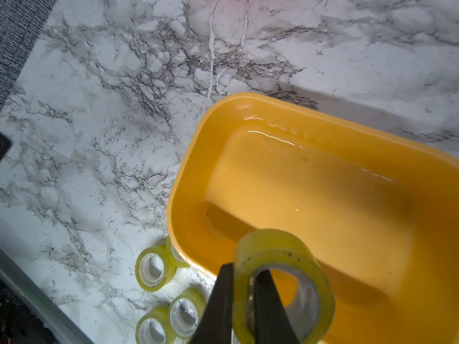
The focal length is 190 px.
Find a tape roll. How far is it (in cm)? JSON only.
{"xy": [155, 268], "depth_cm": 25.6}
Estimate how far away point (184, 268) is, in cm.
23.1
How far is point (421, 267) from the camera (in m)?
0.175
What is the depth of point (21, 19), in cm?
39.1
